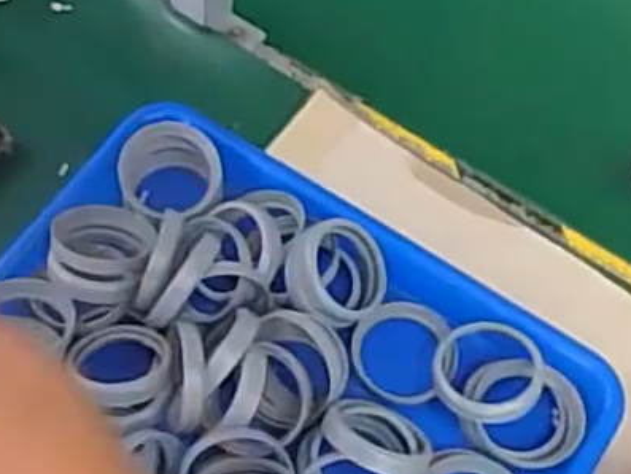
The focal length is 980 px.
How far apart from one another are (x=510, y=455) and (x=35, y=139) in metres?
0.361

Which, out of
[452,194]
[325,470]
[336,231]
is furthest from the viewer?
[452,194]

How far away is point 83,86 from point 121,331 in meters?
0.199

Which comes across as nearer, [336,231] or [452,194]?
[336,231]

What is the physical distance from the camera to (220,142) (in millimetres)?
605

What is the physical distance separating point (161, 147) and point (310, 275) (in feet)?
0.426

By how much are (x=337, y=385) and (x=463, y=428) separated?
0.252 feet

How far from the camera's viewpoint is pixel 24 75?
26.04 inches

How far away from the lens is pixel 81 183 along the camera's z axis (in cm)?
58.6

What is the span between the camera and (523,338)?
0.562 m

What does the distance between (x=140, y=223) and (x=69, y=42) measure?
167 mm

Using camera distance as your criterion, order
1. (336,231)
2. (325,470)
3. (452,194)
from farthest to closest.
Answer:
(452,194) → (336,231) → (325,470)

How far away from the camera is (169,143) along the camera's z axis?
0.600m

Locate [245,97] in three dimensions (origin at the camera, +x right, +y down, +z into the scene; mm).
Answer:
(-47, -93, 660)

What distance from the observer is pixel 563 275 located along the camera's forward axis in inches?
23.92

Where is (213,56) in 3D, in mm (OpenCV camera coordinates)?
(-69, -122, 670)

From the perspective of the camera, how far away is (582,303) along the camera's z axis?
0.597 metres

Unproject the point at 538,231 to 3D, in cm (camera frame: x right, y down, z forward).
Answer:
(13.8, -0.3, 62.4)

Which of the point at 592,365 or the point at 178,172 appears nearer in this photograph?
the point at 592,365

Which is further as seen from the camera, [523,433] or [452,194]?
[452,194]

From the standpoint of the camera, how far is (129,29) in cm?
68.1

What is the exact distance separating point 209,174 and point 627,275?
26.3cm

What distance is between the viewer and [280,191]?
0.596 meters
